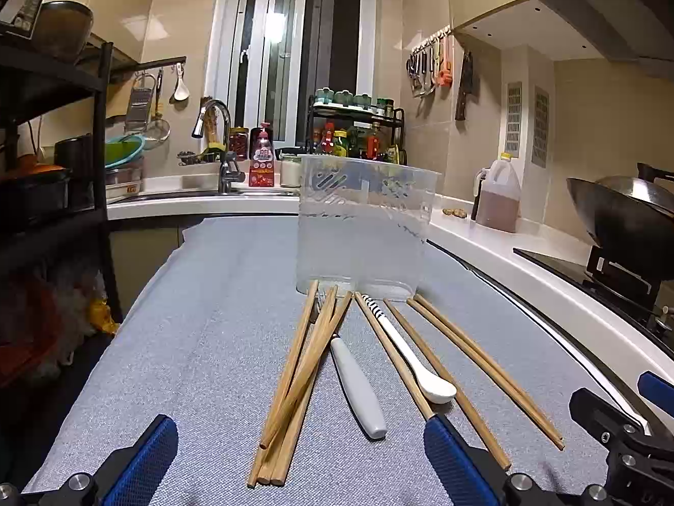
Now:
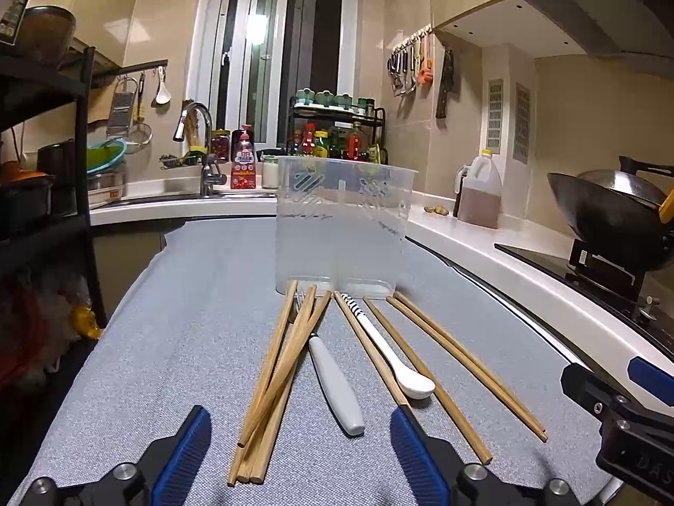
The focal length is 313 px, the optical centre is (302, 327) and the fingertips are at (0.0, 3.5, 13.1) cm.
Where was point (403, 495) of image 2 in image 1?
[424, 500]
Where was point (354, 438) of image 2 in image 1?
[376, 442]
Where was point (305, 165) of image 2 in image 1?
[327, 165]
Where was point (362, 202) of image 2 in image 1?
[384, 203]
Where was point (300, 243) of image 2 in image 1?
[322, 243]
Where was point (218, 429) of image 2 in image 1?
[238, 430]
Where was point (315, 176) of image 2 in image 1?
[337, 176]
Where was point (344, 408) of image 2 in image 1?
[366, 411]
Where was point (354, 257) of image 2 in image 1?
[375, 258]
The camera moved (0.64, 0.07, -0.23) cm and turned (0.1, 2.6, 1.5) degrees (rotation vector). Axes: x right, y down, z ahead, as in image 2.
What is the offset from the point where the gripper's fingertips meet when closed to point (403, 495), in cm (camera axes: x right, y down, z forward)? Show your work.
Match in image 1: (424, 500)
Lens distortion: too large to triangulate
Depth by eye ≈ 13.7 cm
Right of the camera ≈ 5.1 cm
Down from the camera ≈ 8.5 cm
Offset = (right, down, depth) − fingertips = (5.1, 8.5, 13.7) − (0.0, 3.5, 13.1) = (5.1, 5.0, 0.6) cm
Between the fingers? no
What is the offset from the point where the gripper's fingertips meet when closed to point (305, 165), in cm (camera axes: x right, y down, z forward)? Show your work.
Match in image 1: (327, 165)
Lens distortion: too large to triangulate
Depth by eye ≈ 28.4 cm
Right of the camera ≈ 0.4 cm
Down from the camera ≈ -16.2 cm
Offset = (right, down, depth) − fingertips = (0.4, -16.2, 28.4) − (0.0, 3.5, 13.1) = (0.4, -19.7, 15.3) cm
Between the fingers? no
